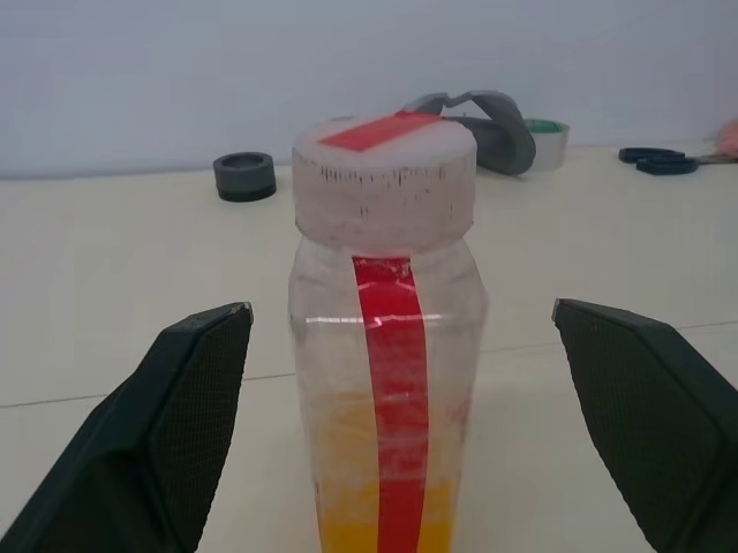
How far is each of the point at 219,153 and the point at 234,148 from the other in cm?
1.8

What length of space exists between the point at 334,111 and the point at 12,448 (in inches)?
16.00

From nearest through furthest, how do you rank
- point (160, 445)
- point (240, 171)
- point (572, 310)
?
point (160, 445) → point (572, 310) → point (240, 171)

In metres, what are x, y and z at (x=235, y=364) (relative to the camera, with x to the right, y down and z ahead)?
(-0.026, 0.017, 0.089)

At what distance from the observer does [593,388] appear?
8.6 cm

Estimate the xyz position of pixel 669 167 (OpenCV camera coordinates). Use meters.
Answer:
(0.327, -0.121, 0.490)

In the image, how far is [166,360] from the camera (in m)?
0.069

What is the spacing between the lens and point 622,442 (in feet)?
0.250

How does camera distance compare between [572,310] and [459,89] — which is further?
[459,89]

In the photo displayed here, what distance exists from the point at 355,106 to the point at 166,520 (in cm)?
47.8

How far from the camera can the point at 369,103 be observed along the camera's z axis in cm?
48.8

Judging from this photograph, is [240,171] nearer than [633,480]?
No

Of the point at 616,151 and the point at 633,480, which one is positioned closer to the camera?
the point at 633,480

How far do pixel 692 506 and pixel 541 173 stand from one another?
469 mm

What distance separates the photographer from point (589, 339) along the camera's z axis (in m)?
0.088

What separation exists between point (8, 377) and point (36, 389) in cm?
2.1

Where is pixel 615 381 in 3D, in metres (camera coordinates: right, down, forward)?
(0.043, 0.018, 0.079)

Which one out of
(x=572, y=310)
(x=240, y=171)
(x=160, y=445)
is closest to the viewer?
(x=160, y=445)

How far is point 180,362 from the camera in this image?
0.226 feet

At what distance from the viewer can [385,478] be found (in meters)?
0.106

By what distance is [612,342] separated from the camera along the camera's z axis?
0.081 metres

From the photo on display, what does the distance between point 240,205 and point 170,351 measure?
1.187ft

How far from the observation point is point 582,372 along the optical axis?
90mm
